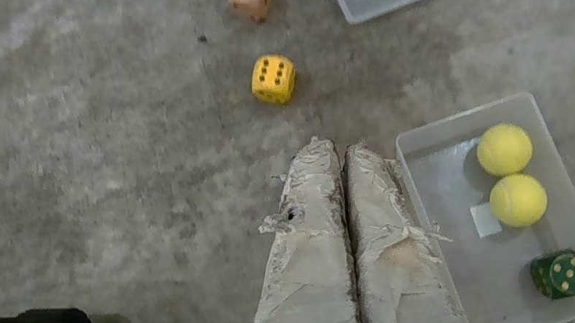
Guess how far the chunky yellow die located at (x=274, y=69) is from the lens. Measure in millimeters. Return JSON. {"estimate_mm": 625}
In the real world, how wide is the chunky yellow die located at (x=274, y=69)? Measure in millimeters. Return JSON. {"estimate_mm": 56}
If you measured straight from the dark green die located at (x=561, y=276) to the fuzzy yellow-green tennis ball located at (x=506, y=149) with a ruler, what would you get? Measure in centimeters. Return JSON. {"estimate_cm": 16.5}
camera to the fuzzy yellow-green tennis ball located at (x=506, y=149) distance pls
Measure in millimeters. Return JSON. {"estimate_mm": 579}
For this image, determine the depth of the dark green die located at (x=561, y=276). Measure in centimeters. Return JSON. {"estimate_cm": 55.4}
